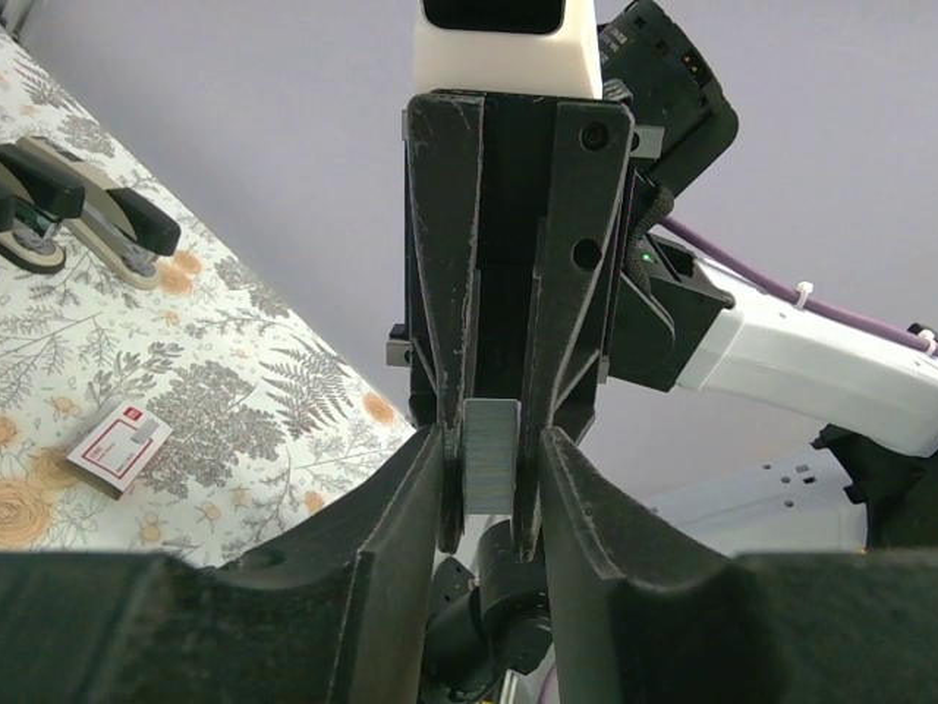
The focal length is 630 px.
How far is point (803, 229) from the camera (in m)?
0.650
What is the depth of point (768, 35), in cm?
59.5
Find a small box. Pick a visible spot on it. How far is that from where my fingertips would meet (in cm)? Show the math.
Where the fingertips would meet: pixel (492, 438), depth ≈ 14.9 cm
Small box: pixel (125, 440), depth ≈ 41.6 cm
Forward = object depth - fingertip depth = 41.6 - 14.9 = 26.7 cm
Right of the fingertips ≈ -24.8 cm
Down from the fingertips ≈ 3.6 cm
Straight-line distance = √(forward² + right² + down²) = √(26.7² + (-24.8)² + 3.6²) = 36.6 cm
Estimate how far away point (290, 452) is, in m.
0.541
